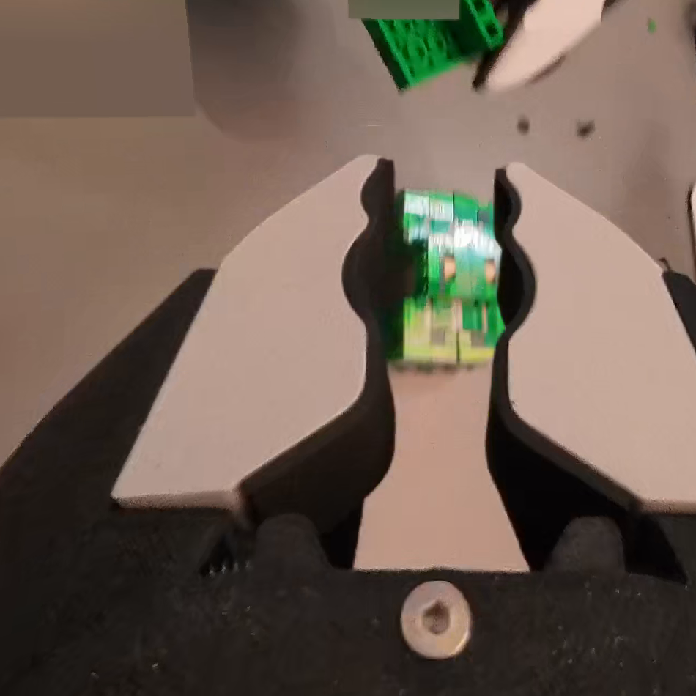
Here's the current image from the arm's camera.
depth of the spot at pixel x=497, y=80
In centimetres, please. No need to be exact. Maybe 15 centimetres.
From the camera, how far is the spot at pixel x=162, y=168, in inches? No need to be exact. About 13 inches from the camera.
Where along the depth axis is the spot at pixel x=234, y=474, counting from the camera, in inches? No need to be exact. 3 inches or so.
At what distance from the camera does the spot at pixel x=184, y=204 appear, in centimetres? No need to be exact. Roughly 33 centimetres from the viewpoint.
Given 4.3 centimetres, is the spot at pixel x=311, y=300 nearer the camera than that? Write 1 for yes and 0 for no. 0
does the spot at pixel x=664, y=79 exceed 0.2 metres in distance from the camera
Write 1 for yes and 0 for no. 1
